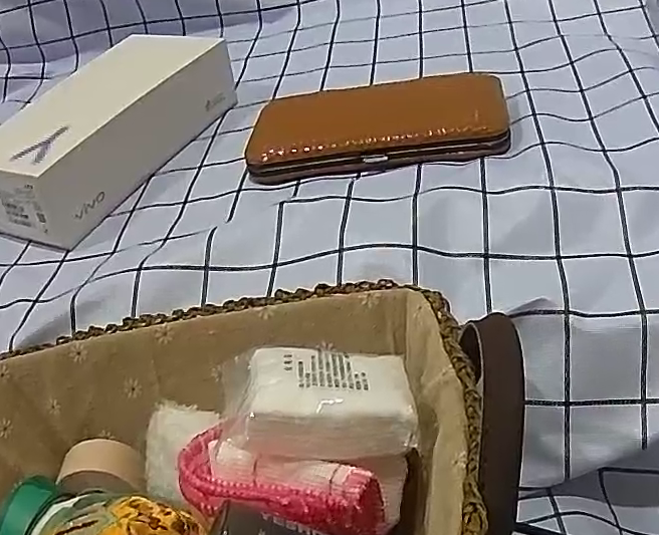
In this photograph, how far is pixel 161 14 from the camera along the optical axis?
63.3 centimetres

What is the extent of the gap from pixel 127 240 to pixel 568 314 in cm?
24.7

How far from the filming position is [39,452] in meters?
0.351

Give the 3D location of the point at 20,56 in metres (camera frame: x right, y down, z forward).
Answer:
(-0.292, -0.204, 0.649)

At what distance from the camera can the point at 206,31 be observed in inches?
25.26

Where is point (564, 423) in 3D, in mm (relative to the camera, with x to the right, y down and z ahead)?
(102, 67, 312)

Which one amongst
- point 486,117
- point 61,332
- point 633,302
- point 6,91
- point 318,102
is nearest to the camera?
point 633,302

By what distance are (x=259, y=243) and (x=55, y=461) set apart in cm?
15.2

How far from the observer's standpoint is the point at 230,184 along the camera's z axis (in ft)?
1.452

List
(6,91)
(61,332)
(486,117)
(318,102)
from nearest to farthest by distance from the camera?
(61,332)
(486,117)
(318,102)
(6,91)

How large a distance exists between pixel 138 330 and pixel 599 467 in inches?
8.59

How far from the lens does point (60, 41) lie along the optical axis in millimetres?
646

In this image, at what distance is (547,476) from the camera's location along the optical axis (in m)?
0.308

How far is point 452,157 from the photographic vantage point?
1.343 feet

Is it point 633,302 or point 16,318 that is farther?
point 16,318

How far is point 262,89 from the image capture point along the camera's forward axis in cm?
54.5

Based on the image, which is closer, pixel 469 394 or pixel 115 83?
pixel 469 394

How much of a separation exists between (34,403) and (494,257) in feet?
0.777

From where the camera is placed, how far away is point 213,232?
385mm

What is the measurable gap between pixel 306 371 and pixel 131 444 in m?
0.134

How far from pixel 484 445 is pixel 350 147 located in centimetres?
23.9

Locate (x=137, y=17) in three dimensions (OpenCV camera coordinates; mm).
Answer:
(-174, -226, 635)

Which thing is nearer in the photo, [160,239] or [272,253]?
[272,253]
